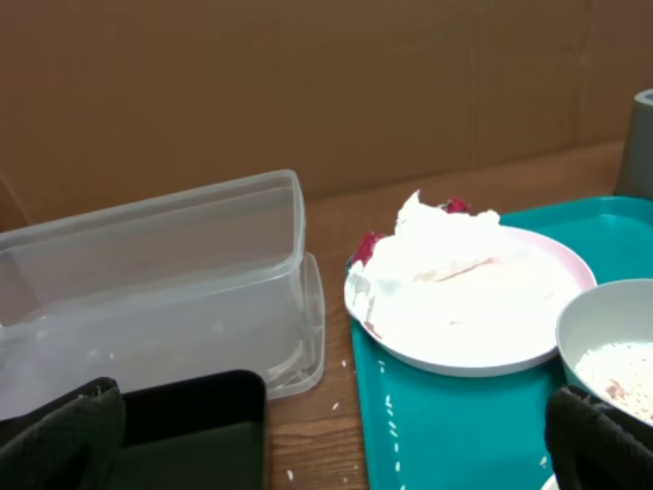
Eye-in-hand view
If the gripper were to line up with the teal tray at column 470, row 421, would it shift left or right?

Confirmed: right.

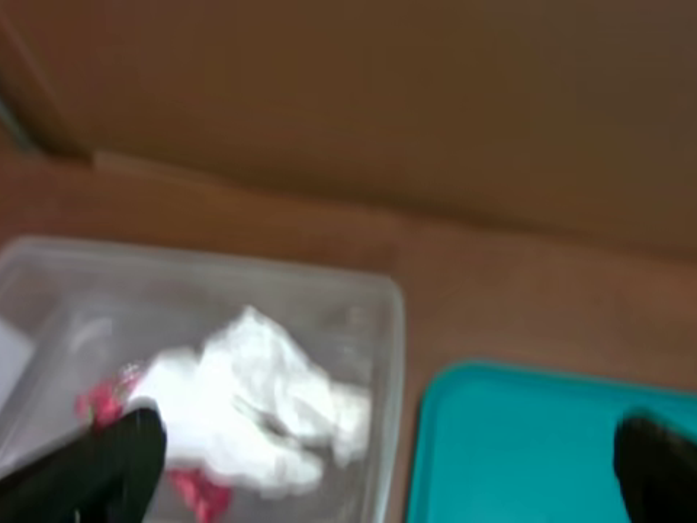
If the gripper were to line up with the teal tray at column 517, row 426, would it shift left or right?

Confirmed: right.

